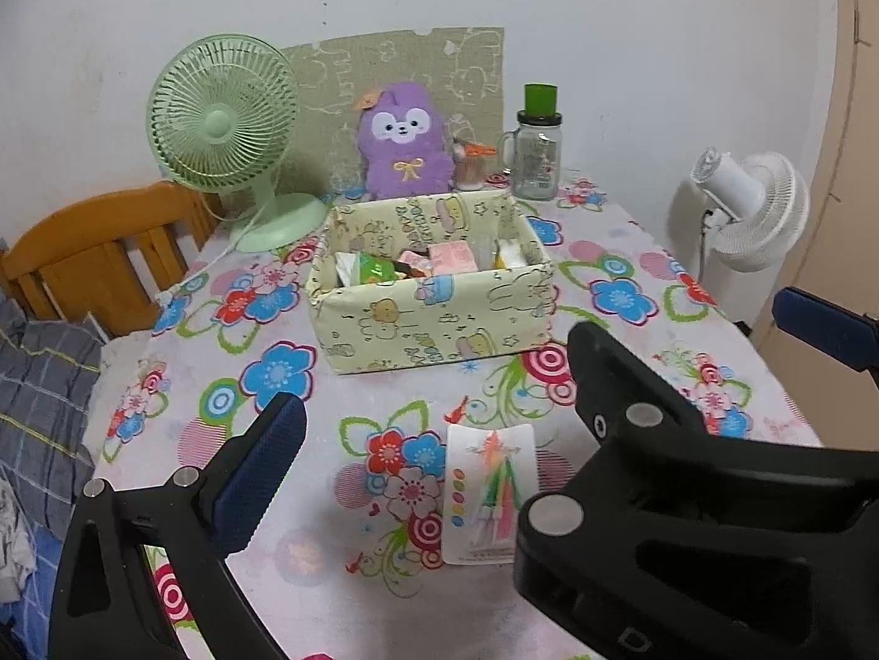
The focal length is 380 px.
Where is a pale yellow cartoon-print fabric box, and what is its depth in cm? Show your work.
Pixel: (466, 316)
Endpoints: (306, 294), (552, 265)
Size in the image = √((552 − 306)² + (294 − 265)²) = 248 px
Actual size ≈ 19.2 cm
Distance = focal length × actual size ÷ size in the image = 380 × 19.2 ÷ 248 = 29.4 cm
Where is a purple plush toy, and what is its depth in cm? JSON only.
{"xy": [401, 134], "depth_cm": 55.1}
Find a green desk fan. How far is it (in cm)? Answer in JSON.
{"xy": [221, 106], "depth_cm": 35.4}
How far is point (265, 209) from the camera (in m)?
0.548
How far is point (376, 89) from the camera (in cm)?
58.8
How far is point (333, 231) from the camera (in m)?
0.373
